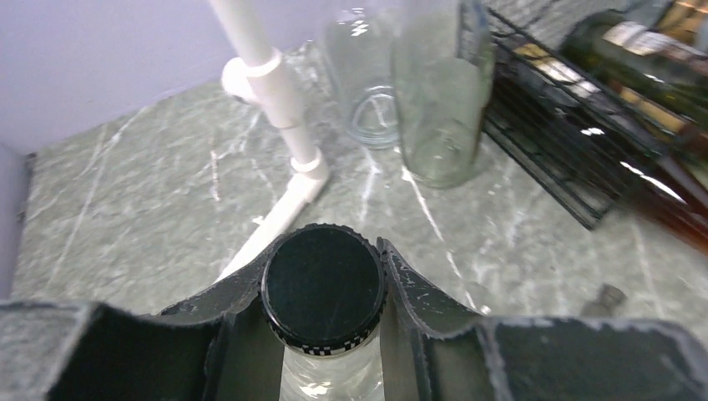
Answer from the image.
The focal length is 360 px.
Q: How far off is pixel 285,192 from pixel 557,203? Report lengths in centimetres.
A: 28.1 centimetres.
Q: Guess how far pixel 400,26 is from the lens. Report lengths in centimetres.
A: 26.4 centimetres.
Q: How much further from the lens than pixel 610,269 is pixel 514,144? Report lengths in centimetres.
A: 6.7 centimetres.
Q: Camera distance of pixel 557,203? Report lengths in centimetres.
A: 35.9 centimetres.
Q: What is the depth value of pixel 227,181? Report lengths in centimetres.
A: 45.4 centimetres.
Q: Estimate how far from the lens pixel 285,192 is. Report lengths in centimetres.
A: 39.7 centimetres.
